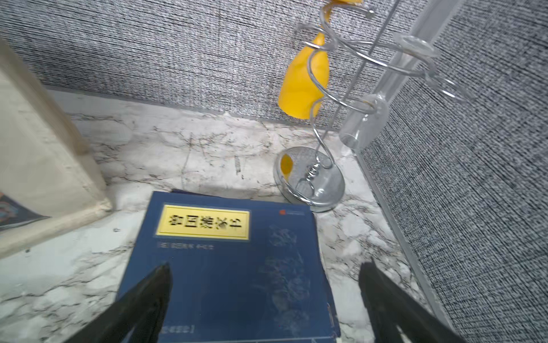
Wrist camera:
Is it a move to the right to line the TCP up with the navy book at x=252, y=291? no
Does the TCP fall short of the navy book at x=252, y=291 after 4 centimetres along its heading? yes
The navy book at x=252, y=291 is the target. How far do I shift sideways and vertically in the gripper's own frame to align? left 1.7 centimetres, down 10.6 centimetres
